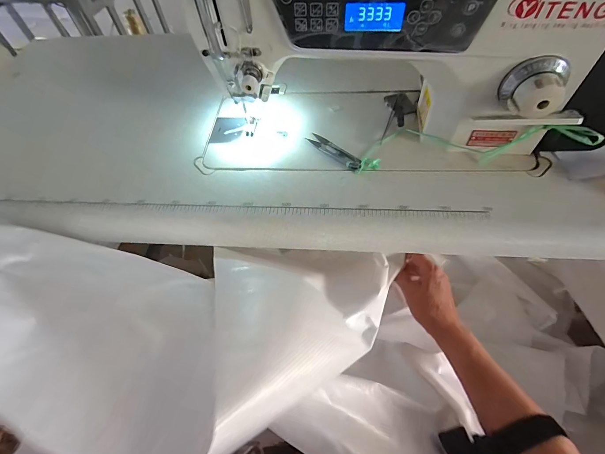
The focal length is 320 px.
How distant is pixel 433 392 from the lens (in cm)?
37.7

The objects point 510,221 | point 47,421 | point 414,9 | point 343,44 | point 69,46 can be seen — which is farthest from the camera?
point 69,46

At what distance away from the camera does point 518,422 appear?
0.31m

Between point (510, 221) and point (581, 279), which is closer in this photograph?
point (510, 221)

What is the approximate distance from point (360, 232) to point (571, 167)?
0.917 feet

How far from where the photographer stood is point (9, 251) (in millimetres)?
310

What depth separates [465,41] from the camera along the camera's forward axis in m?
0.32

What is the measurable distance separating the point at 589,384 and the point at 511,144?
0.44m

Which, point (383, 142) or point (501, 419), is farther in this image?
point (383, 142)

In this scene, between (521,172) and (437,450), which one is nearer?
(437,450)

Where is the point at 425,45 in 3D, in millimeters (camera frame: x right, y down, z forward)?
(126, -186, 327)

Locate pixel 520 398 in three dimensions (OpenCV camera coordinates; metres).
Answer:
(0.219, 0.172, 0.320)

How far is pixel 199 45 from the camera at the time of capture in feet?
1.19

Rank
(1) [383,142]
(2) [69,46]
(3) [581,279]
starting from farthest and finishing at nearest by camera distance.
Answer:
(2) [69,46]
(3) [581,279]
(1) [383,142]

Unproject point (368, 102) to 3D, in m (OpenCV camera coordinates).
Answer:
(0.106, -0.200, 0.511)

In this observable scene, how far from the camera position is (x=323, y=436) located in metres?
0.28

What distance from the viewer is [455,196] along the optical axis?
403mm

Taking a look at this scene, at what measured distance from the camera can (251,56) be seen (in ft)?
1.20

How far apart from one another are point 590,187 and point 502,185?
0.308 ft

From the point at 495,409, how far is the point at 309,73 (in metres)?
0.57

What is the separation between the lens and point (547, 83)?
12.61 inches

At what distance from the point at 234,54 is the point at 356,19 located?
140 millimetres

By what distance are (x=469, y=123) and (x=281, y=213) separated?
0.858 feet
